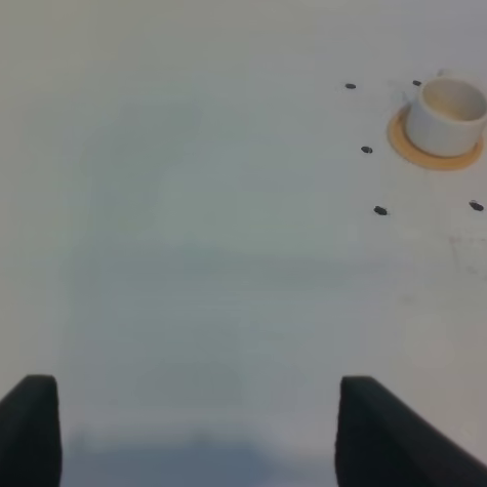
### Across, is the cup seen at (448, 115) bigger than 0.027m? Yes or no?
Yes.

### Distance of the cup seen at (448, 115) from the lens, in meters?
0.442m.

